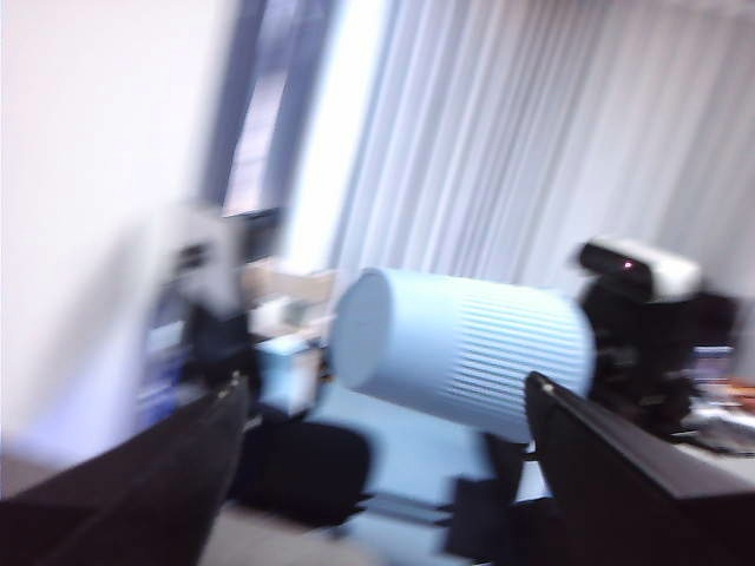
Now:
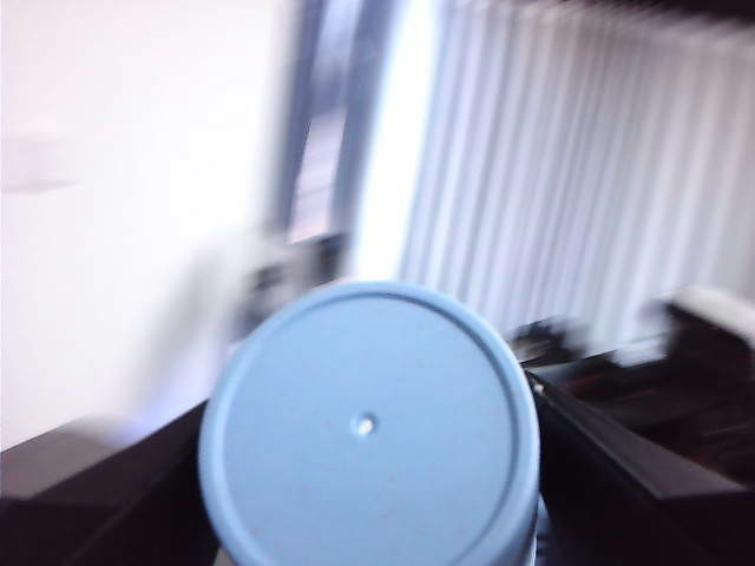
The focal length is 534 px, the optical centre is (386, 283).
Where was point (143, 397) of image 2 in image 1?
[54, 395]
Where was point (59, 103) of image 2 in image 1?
out of view
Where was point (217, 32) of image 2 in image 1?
out of view
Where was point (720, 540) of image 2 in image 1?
on the gripper
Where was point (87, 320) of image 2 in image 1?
out of view
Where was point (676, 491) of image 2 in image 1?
on the gripper
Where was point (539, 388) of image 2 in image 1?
on the gripper
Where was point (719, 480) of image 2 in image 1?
on the gripper
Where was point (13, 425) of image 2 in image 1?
out of view
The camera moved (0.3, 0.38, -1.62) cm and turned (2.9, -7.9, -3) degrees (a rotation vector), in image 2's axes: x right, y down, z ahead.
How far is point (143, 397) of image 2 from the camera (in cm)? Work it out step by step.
Match in image 1: (54, 395)
Lens distortion: small
With the camera's turn undone = (54, 395) rotated by (-2.9, 7.9, 3) degrees = (140, 400)
Shift in x = 140 - 143 = -3 px, too small to triangulate
Estimated depth ≈ 124.9 cm
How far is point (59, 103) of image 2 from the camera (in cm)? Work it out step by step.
Match in image 1: out of view, so can't triangulate
Estimated depth ≈ 85.6 cm
